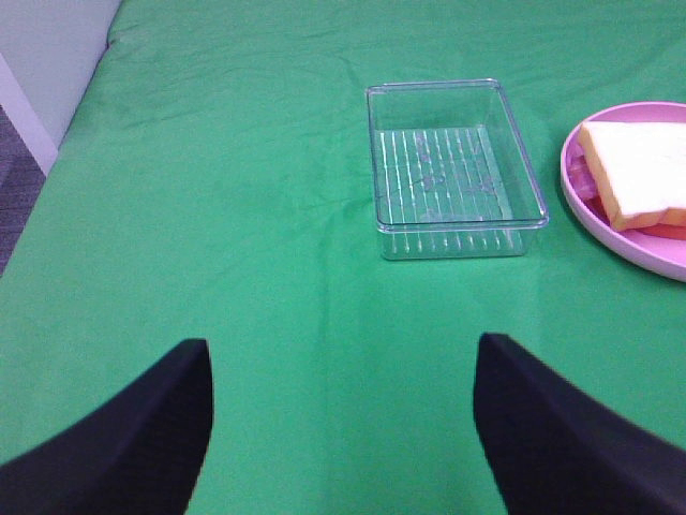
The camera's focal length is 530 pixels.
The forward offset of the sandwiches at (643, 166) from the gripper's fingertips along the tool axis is 322 millimeters.
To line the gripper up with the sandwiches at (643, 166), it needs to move 252 millimeters right.
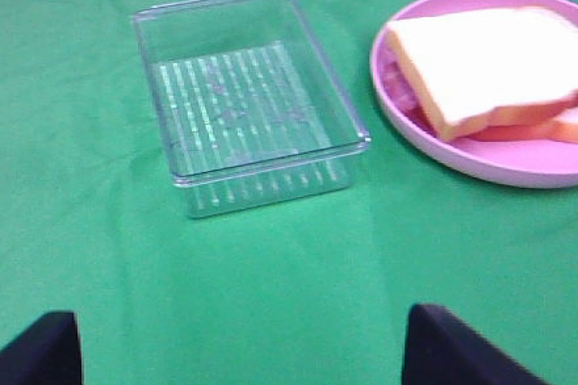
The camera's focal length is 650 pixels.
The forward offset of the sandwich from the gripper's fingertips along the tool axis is 355 millimeters.
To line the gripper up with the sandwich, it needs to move 188 millimeters right.
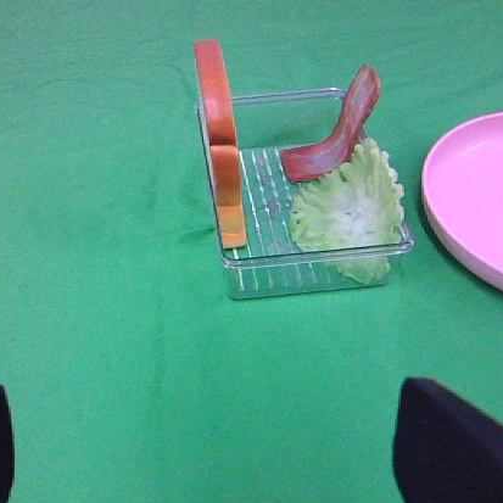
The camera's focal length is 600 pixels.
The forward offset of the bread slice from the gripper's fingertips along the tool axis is 300 millimeters.
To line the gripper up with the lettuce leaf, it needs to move 124 millimeters right.
